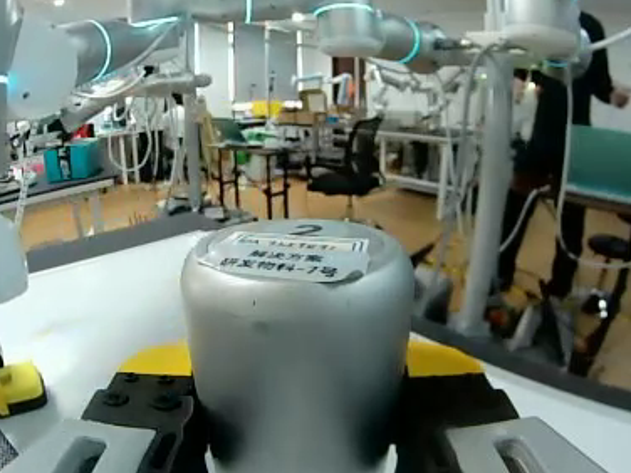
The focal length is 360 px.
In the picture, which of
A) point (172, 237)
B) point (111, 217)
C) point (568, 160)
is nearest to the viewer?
point (172, 237)

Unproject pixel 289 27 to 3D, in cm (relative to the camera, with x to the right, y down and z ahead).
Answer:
(-38.8, -314.8, 471.0)

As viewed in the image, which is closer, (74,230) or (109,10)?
(74,230)

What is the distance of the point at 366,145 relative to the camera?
8.136 feet

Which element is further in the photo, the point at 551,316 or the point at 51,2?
the point at 51,2

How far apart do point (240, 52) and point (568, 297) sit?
16.266 ft

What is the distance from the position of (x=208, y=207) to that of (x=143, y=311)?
201.6cm

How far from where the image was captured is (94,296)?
47.6cm

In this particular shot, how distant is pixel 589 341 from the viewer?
1186mm

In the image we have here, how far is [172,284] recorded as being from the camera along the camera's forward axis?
532 millimetres

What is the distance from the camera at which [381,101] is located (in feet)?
11.317

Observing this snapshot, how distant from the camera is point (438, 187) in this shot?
3376 millimetres

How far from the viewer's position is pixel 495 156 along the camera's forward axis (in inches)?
35.52

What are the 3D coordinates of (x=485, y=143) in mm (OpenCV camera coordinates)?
(496, -257, 921)

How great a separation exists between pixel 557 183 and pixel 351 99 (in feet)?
15.174

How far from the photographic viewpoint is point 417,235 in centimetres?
274.1

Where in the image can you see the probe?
[296, 363]

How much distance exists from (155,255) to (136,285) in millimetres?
118
